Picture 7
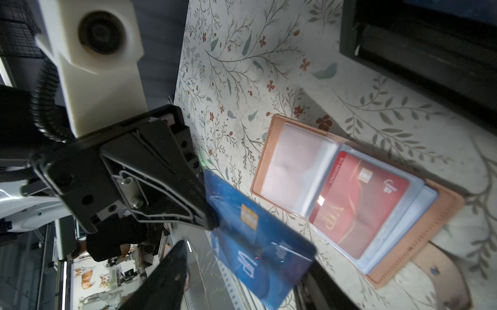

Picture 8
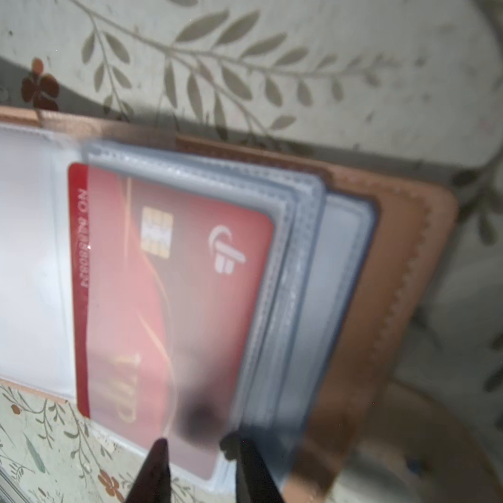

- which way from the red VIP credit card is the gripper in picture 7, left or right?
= left
